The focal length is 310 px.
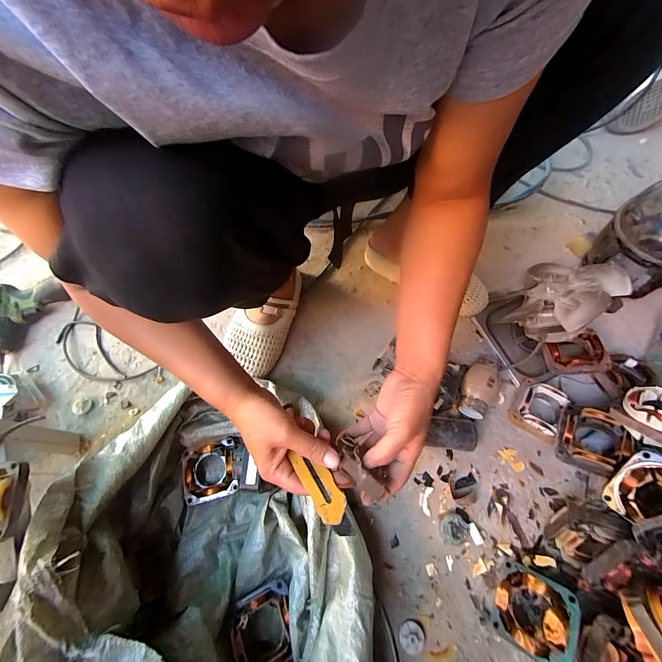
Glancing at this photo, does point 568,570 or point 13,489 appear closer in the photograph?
point 13,489

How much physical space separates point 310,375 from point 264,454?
0.826 feet

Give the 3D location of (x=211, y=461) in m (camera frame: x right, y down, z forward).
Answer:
(-0.190, 0.208, 0.493)

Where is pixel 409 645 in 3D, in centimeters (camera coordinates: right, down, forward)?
(9.6, 38.5, 37.9)

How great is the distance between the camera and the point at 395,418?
0.322 metres

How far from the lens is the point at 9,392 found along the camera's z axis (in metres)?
0.512

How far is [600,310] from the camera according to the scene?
420 millimetres

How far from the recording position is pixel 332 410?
0.526m

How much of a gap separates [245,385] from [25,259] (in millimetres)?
738

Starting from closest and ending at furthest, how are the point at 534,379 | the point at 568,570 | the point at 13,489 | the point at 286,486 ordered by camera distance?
1. the point at 286,486
2. the point at 13,489
3. the point at 568,570
4. the point at 534,379

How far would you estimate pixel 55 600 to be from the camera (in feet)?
0.947

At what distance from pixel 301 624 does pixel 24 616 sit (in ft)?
0.885

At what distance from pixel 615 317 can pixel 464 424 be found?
14.81 inches

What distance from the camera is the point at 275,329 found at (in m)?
0.537

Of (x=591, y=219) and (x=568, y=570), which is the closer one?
(x=568, y=570)

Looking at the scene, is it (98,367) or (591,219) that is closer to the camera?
(98,367)

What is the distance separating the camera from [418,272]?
338 mm

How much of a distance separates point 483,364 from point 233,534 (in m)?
0.455

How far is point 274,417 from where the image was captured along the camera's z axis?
0.307 metres

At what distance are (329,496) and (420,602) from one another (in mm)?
248

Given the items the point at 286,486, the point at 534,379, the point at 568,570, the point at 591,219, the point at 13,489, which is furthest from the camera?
the point at 591,219

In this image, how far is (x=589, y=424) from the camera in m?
0.439

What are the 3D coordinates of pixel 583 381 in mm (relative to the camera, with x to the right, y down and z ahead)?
(421, 84, 516)
